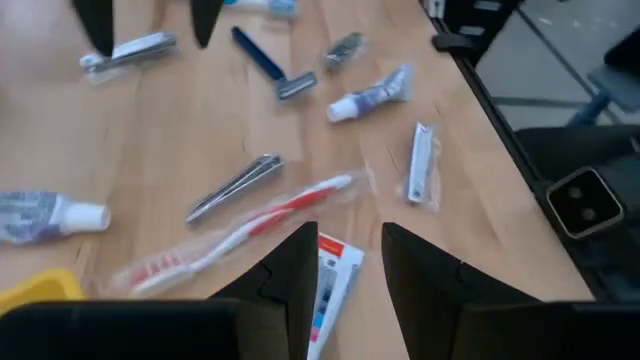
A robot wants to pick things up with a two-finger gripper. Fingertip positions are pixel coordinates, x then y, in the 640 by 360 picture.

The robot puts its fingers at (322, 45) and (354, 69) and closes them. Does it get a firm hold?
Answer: Yes

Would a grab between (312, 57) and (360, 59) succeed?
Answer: No

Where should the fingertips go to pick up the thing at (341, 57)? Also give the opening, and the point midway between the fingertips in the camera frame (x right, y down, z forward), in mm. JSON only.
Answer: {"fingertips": [[328, 42], [362, 60]], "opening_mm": 43, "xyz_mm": [25, -142, 349]}

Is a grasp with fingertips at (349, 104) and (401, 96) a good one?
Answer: No

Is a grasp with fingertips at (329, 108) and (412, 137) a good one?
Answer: No

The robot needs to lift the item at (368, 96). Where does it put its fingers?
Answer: [[359, 81], [394, 120]]

